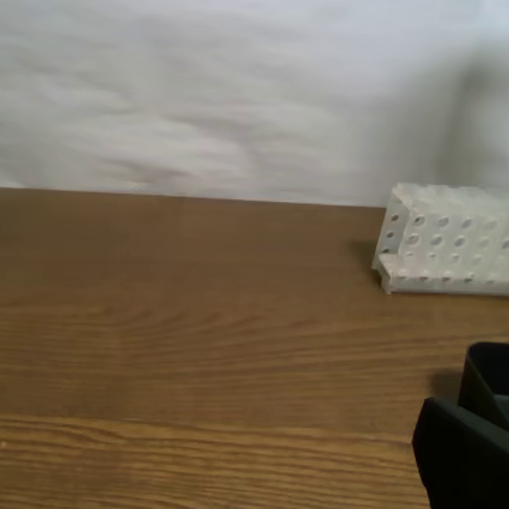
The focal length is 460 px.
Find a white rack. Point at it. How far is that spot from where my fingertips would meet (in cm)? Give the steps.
Where the fingertips would meet: pixel (189, 425), depth ≈ 9.6 cm
White rack: pixel (472, 241), depth ≈ 43.5 cm
Ahead = object depth - fingertip depth = 43.5 - 9.6 = 33.9 cm
Right of the fingertips ≈ 27.2 cm
Down from the fingertips ≈ -5.0 cm
Total distance = √(ahead² + right² + down²) = √(33.9² + 27.2² + (-5.0)²) = 43.7 cm
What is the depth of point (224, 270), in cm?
47.9
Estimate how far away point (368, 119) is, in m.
0.578
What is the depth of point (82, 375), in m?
0.344
